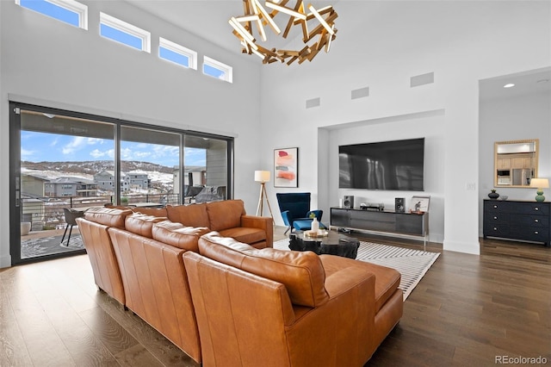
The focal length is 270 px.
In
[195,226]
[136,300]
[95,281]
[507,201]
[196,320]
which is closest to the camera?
[196,320]

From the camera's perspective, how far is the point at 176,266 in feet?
5.33

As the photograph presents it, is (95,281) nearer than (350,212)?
Yes

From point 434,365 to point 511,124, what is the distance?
5.78 metres

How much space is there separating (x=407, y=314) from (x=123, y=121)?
526 cm

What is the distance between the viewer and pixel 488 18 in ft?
14.2

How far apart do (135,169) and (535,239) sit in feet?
24.6

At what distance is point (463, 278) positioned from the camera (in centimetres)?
330

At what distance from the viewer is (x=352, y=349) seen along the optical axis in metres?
1.46

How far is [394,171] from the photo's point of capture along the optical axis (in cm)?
557

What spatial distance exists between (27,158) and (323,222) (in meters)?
5.69

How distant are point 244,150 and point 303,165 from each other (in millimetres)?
1626

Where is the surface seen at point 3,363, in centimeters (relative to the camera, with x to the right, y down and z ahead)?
(-179, 118, 179)

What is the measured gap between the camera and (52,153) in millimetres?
4316

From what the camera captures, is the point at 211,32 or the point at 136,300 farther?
the point at 211,32

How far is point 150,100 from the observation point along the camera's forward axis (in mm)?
5301

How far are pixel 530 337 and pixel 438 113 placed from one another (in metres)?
4.00

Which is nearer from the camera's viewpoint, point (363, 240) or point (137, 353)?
point (137, 353)

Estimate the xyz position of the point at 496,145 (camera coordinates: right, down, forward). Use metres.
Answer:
(4.61, -0.80, 5.68)

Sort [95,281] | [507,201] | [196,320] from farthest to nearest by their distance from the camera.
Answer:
[507,201]
[95,281]
[196,320]

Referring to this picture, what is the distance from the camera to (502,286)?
10.0 feet

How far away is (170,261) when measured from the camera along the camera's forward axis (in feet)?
5.46

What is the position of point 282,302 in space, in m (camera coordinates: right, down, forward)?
(0.03, 0.47, 1.07)
